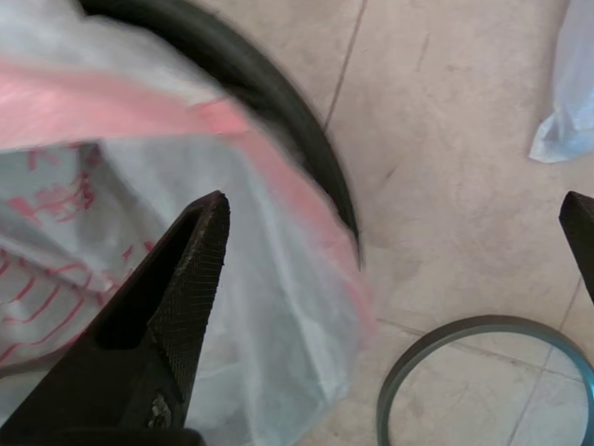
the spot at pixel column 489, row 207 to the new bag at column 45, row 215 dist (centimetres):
37
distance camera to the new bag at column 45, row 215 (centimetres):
26
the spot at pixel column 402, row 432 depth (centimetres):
51
